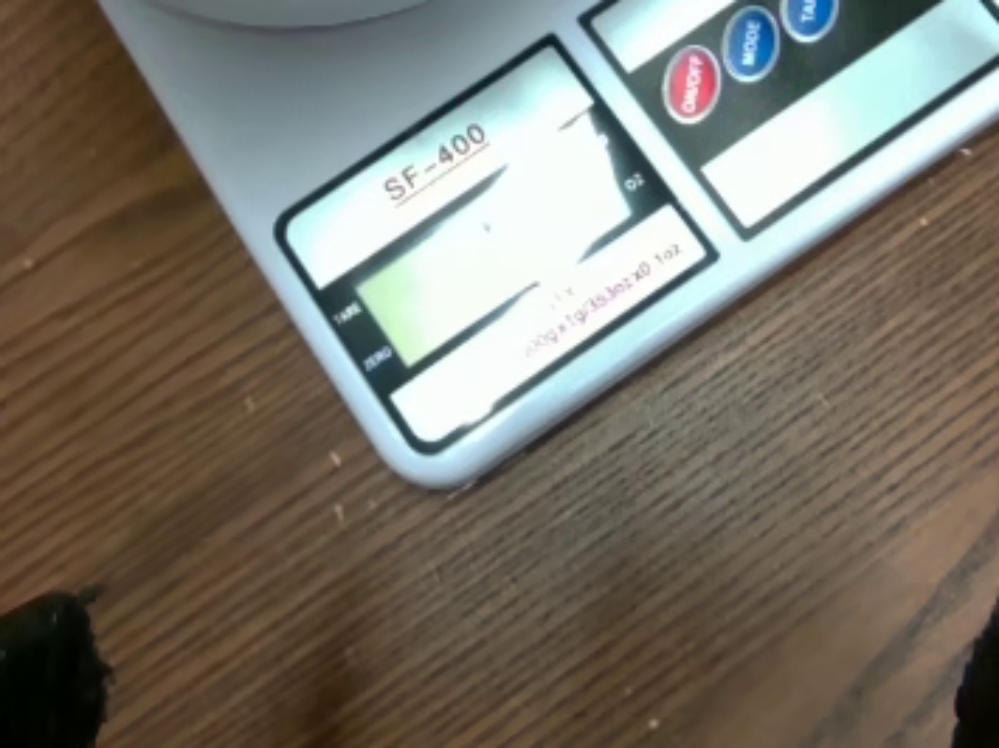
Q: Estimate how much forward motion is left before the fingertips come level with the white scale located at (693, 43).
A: Estimated 11.5 centimeters.
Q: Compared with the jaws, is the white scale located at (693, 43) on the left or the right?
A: Going by the photo, right.
